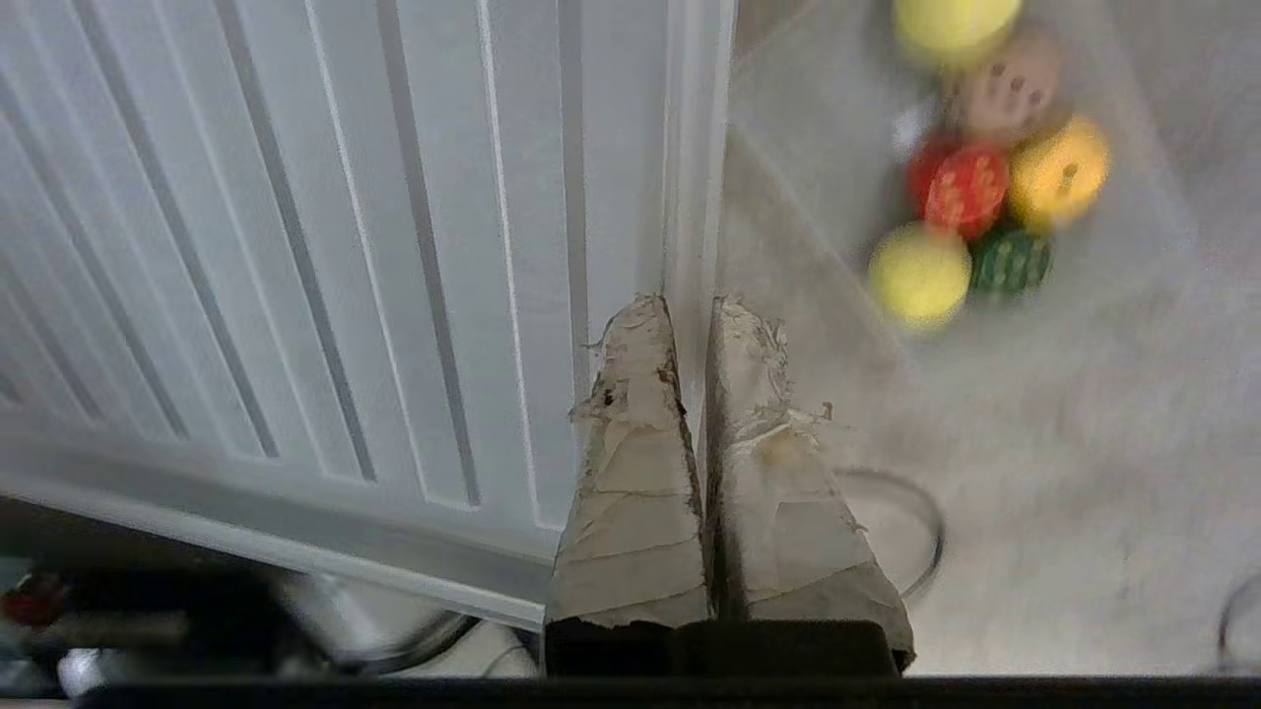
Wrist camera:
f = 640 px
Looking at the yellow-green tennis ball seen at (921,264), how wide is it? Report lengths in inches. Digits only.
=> 2.5
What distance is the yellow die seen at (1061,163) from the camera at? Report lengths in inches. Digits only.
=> 14.7
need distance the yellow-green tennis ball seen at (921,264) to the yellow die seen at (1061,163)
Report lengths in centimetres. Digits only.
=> 9.4
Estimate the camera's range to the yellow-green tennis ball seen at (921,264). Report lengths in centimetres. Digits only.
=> 41.1
